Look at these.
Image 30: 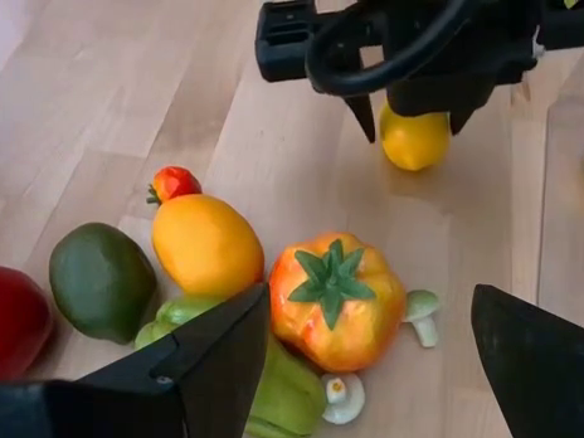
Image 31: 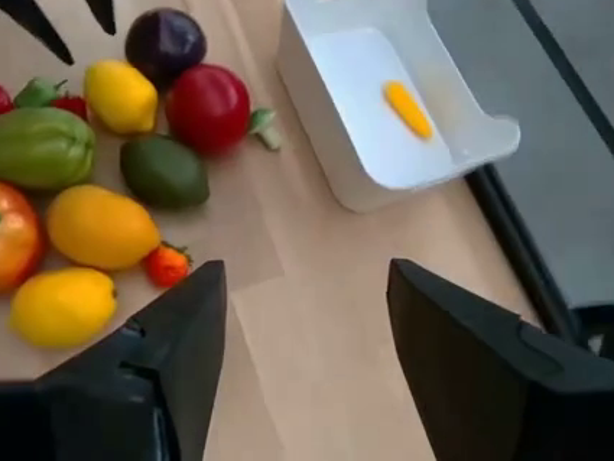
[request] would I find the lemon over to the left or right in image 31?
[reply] Left
